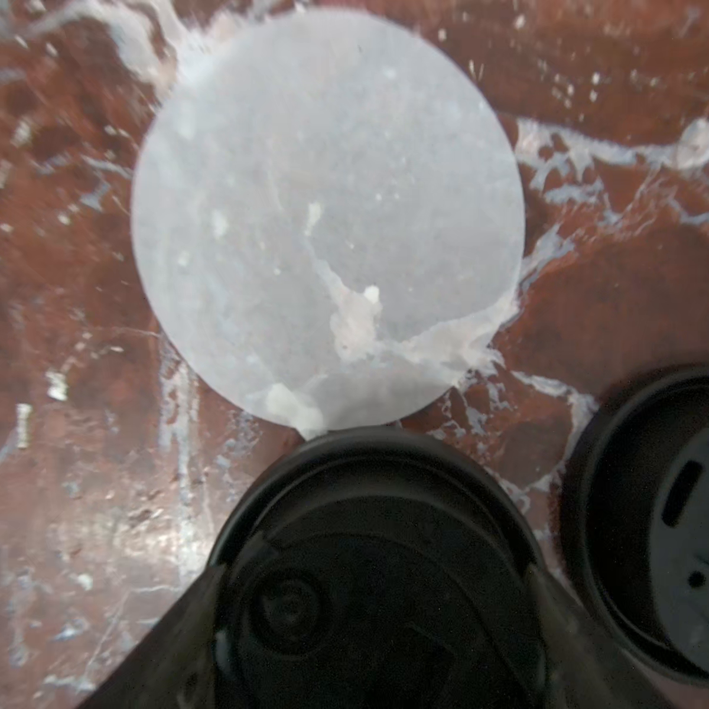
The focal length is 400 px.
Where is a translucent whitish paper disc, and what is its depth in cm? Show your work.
Location: (328, 198)
Endpoints: (215, 52), (442, 392)
Size in the image = sqrt((442 - 215)^2 + (392 - 52)^2) = 409 px
True size: about 12.3 cm
Distance = focal length * true size / size in the image = 400 * 12.3 / 409 = 12.0 cm
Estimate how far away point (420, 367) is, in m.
0.125
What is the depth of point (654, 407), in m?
0.120
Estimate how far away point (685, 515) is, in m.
0.106
